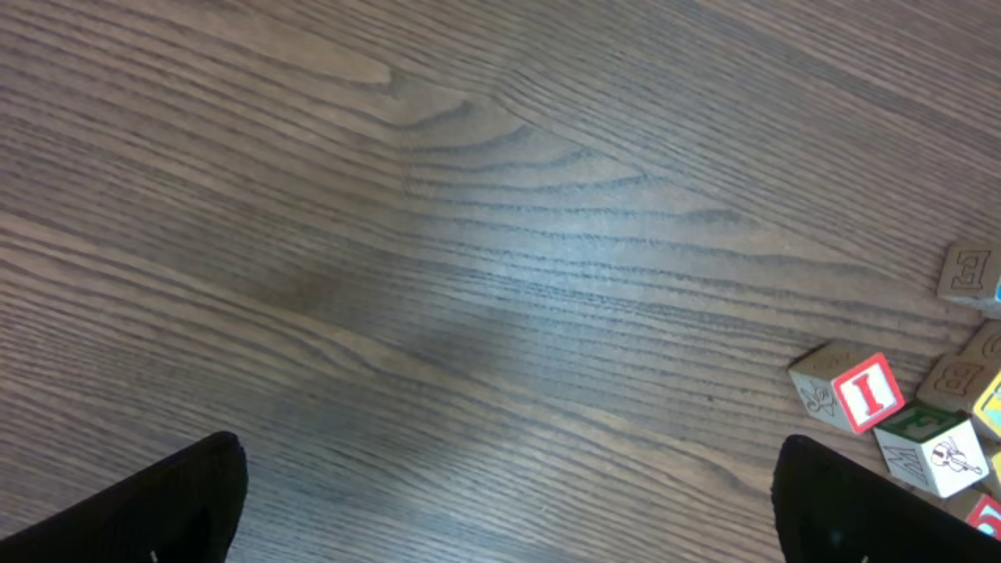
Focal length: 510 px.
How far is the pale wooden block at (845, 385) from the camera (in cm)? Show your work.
Real span ≈ 4.3 cm
Endpoints: (826, 345), (867, 428)
Apparent span = √((867 − 826)² + (428 − 345)²) = 93 px
Depth = focal length × real span / apparent span = 510 × 4.3 / 93 = 23.6 cm
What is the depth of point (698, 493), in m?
0.261
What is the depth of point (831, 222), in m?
0.267
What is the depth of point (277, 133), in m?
0.232
